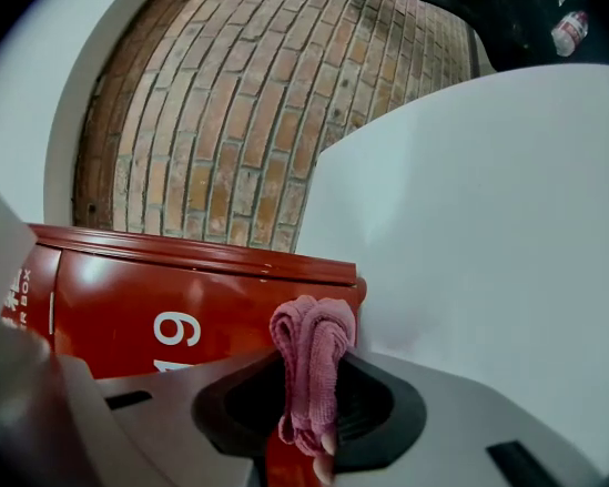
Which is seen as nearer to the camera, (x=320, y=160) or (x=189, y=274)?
(x=189, y=274)

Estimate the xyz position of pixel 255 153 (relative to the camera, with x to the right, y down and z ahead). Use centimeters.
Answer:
(-12.1, -22.3, 38.8)

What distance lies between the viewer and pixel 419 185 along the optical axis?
0.131 m

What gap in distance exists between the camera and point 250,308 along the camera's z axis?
0.117 meters

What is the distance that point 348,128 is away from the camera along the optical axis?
424 millimetres

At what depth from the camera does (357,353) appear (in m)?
0.075

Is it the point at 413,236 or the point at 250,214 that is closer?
the point at 413,236

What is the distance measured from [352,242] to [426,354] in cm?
15.3

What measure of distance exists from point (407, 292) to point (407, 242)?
0.045 meters

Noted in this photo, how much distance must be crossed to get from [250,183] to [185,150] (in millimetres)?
184

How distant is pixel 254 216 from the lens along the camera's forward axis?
16.77 inches

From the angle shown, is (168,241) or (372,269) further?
(372,269)

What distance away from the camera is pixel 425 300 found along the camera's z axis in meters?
0.109

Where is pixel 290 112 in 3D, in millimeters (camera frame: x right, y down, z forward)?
(-40, -337, 379)

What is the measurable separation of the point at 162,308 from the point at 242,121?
0.437m

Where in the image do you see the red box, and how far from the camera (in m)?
[173, 305], 0.100 m

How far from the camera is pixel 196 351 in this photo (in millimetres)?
94

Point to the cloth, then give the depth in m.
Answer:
[313, 361], 0.071 m

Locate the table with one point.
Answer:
(505,250)

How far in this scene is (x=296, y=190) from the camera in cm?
43.5
